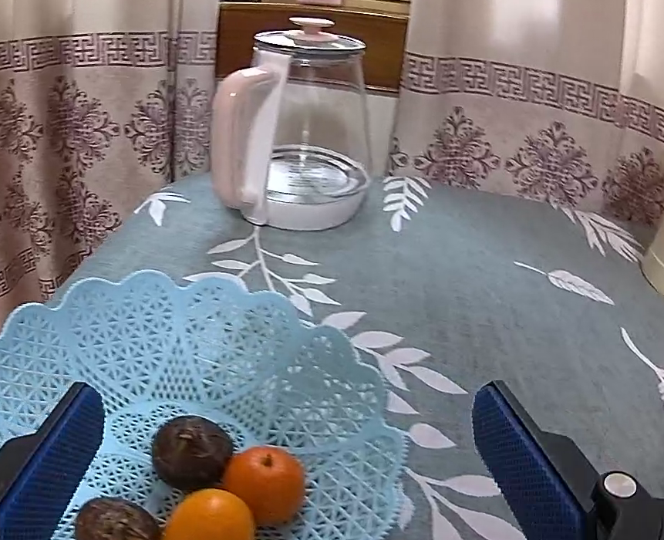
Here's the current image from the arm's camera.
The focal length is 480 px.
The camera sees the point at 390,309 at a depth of 38 centimetres.
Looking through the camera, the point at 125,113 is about 60 centimetres away.
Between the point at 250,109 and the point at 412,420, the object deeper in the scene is the point at 250,109.
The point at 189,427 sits 22 centimetres from the camera.
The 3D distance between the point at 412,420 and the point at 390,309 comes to 11 centimetres.
